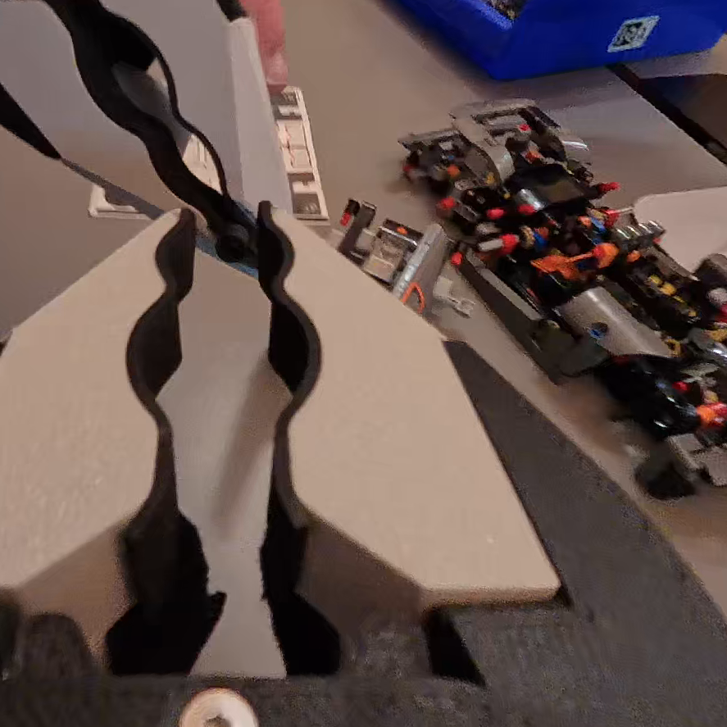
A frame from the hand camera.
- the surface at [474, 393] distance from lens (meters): 0.092
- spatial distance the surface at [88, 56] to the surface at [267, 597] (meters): 0.211
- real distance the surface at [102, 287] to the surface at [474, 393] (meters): 0.057
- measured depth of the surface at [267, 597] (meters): 0.273
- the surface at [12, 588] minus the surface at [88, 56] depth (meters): -0.088
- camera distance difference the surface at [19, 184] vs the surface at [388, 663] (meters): 0.305
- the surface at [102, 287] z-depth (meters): 0.098
